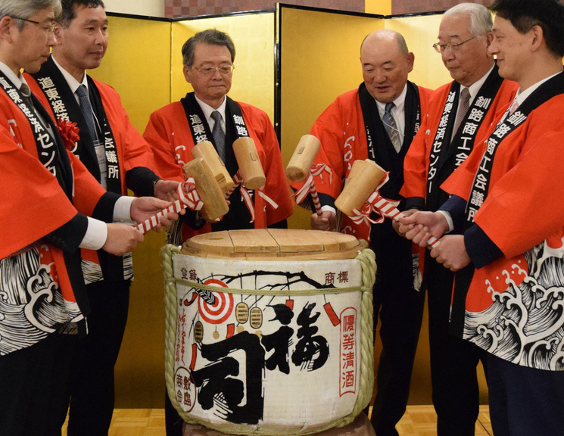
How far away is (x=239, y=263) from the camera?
166 cm

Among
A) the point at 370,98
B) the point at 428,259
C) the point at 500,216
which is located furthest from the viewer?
the point at 370,98

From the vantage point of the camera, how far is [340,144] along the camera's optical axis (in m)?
2.71

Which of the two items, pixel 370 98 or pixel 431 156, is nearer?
pixel 431 156

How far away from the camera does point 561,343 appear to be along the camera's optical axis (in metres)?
1.63

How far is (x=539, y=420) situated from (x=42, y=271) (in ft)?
4.22

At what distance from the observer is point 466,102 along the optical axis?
227 centimetres

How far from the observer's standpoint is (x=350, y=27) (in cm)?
325

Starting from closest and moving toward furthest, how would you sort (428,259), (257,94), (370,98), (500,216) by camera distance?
(500,216), (428,259), (370,98), (257,94)

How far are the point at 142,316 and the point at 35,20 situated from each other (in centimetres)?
188

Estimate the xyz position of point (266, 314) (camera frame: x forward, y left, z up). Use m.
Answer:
(1.66, 0.04, -0.24)

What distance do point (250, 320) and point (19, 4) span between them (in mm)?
973

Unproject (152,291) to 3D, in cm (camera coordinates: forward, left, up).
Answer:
(323, 64, -36)

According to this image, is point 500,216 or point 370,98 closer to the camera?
point 500,216

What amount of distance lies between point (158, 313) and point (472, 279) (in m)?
1.88

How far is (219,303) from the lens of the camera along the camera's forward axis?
168 centimetres

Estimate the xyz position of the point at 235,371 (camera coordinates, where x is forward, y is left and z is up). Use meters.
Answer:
(1.68, 0.12, -0.39)

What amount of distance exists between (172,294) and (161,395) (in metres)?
1.63

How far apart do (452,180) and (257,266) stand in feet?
2.24

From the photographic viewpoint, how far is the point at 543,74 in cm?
171

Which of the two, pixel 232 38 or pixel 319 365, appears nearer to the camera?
pixel 319 365

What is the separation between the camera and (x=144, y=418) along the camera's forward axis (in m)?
3.13

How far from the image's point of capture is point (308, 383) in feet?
5.55
